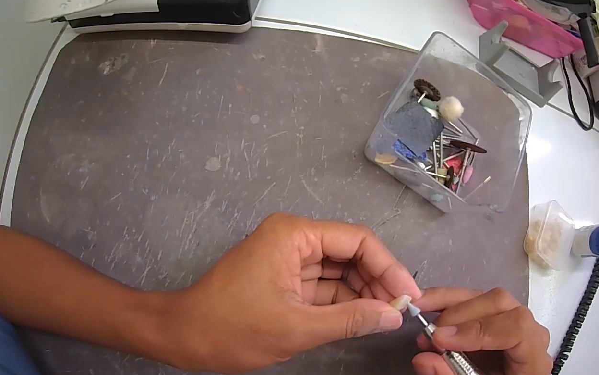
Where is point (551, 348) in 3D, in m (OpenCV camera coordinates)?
(0.256, 0.175, 0.189)

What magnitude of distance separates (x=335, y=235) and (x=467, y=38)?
262mm

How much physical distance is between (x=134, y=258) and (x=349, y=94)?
0.657 feet

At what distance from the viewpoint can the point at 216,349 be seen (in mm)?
112

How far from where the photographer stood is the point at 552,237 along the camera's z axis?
20.3 cm

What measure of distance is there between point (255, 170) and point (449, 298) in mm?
147

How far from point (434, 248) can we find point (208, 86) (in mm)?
210

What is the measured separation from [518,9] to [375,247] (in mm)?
285

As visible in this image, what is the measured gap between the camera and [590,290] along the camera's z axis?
194 mm

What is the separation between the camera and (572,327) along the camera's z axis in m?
0.188

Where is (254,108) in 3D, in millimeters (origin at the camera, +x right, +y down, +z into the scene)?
(-33, -57, 210)

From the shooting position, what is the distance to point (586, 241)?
0.603 feet

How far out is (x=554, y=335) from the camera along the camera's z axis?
19.3cm

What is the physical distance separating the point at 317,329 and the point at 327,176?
0.109 m

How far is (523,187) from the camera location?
0.697ft

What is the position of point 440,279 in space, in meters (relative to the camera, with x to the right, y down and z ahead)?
(0.103, 0.070, 0.195)

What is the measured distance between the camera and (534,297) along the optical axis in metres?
0.199

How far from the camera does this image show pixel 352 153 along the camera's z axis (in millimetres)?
209
